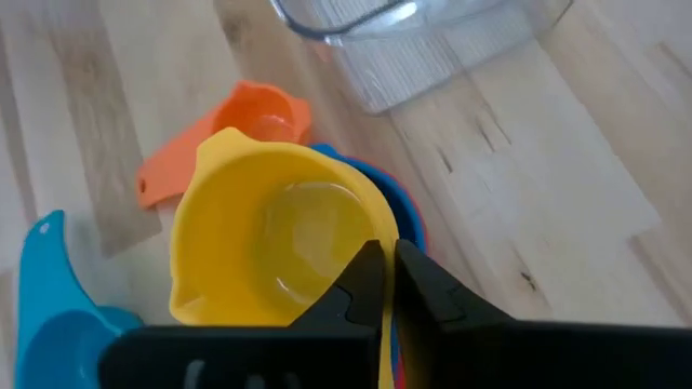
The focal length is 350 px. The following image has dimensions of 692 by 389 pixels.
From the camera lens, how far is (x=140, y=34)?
0.27 metres

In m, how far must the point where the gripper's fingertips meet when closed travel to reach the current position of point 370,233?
0.02

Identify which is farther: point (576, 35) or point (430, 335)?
point (576, 35)

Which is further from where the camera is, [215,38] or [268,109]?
[215,38]

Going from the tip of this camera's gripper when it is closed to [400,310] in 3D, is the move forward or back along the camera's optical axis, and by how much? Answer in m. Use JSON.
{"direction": "back", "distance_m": 0.027}

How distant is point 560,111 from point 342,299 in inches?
7.48

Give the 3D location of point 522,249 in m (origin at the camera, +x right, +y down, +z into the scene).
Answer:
(0.091, 0.027, 0.186)

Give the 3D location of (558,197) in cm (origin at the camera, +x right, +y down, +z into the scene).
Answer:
(11.1, -0.1, 18.8)

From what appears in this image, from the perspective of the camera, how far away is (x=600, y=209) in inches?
7.18

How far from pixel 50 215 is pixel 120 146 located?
62 mm

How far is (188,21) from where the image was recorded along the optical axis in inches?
10.40

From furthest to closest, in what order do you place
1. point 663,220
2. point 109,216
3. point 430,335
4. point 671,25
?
1. point 109,216
2. point 671,25
3. point 663,220
4. point 430,335

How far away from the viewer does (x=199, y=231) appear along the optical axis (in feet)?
0.40

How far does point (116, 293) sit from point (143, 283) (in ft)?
0.07

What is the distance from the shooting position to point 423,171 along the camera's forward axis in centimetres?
20.5

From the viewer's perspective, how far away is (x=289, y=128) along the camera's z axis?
0.702 ft

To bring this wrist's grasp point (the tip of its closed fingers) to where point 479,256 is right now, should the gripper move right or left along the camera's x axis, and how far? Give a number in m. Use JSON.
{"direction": "right", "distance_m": 0.058}

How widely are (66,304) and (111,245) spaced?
1.94 inches

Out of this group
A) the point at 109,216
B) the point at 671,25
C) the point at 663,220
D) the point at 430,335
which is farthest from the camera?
the point at 109,216

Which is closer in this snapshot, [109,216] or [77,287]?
[77,287]

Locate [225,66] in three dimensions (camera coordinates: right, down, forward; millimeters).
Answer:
(-90, -94, 249)

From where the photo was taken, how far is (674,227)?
0.572 ft

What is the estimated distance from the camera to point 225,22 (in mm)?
258

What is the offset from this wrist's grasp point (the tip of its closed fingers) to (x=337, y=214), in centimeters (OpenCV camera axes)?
(-1.6, -1.2, 2.7)

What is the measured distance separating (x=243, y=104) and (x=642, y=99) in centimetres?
22.5

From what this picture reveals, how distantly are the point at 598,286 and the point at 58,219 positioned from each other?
0.32m

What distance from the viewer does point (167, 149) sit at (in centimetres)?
22.0
